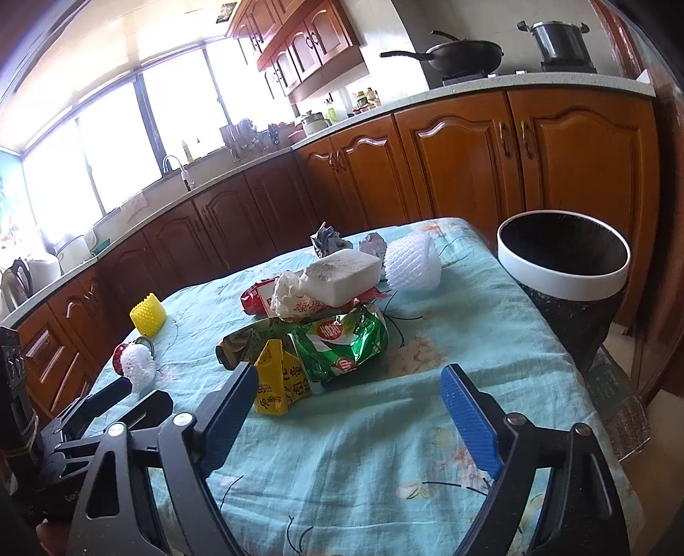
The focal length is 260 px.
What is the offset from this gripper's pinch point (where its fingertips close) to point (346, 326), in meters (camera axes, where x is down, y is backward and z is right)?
(-0.006, -0.116, -0.002)

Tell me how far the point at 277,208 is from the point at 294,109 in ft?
3.842

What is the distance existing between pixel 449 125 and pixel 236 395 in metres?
0.880

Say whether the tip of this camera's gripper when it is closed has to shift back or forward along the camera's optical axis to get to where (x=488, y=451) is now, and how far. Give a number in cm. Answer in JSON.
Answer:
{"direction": "back", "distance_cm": 6.6}

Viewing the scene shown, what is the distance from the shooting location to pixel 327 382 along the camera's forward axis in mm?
225

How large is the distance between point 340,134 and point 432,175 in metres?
0.513

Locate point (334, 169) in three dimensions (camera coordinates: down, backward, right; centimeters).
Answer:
(-63.7, -125.2, -7.3)

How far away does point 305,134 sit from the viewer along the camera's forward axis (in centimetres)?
159.5

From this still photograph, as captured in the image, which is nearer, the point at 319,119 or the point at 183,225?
the point at 183,225

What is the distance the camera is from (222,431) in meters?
0.072

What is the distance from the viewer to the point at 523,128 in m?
0.478

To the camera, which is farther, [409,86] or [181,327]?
[409,86]

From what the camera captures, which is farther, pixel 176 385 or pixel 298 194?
pixel 298 194

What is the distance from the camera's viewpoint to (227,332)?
37.3 cm

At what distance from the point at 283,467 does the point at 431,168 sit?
939 millimetres

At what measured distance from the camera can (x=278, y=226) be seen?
1.553 m

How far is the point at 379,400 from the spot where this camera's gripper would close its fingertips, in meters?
0.083

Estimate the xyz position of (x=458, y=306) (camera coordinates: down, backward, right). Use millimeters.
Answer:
(13, -251, 110)

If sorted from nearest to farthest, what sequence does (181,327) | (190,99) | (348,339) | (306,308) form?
(348,339) < (306,308) < (181,327) < (190,99)

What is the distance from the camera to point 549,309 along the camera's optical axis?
8.56 inches

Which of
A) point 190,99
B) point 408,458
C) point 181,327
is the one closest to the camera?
point 408,458

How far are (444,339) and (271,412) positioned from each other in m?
0.167

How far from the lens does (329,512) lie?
128mm

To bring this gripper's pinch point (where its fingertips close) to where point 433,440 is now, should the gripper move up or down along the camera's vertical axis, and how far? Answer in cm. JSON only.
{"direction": "down", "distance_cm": 6.3}

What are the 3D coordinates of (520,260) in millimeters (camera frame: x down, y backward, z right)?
(-36, -240, 184)

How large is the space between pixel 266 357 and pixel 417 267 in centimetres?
17.4

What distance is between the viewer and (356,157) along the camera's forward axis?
1.084 metres
